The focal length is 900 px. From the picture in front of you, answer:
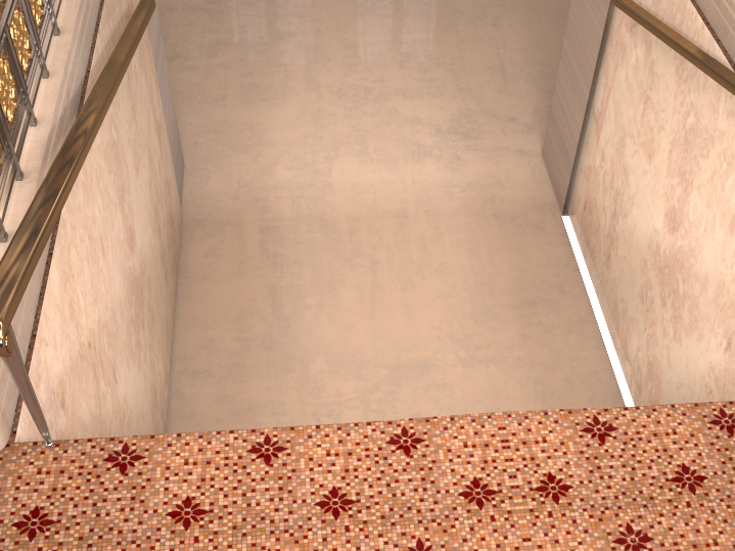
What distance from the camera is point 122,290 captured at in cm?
605

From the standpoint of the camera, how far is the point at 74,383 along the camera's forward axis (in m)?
4.64

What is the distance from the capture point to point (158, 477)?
353 centimetres

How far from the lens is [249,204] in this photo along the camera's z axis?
9.53 m

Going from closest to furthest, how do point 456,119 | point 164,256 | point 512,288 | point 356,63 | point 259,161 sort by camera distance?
1. point 164,256
2. point 512,288
3. point 259,161
4. point 456,119
5. point 356,63

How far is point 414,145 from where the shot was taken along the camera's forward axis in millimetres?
10349

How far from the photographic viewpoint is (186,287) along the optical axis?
8623mm

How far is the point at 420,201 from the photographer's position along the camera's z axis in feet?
31.6

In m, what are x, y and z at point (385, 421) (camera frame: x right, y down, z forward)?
(0.08, 0.61, 3.74)

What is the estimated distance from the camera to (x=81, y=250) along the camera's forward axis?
504 centimetres

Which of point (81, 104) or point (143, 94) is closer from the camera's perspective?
point (81, 104)

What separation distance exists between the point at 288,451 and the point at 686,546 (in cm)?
161

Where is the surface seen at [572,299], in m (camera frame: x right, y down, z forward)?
(1.97, 0.22, 8.59)

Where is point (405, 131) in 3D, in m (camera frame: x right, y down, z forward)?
(0.44, -1.62, 10.55)

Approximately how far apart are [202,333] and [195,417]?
0.96m

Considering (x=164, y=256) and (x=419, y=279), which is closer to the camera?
(x=164, y=256)

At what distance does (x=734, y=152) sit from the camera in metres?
5.83

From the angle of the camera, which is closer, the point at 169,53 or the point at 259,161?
the point at 259,161

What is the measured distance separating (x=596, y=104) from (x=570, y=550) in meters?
6.04

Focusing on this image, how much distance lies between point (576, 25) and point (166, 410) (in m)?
5.26

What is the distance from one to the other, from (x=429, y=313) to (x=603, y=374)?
5.55ft

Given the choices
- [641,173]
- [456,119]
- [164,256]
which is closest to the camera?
[641,173]

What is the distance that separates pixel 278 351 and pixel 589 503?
489cm
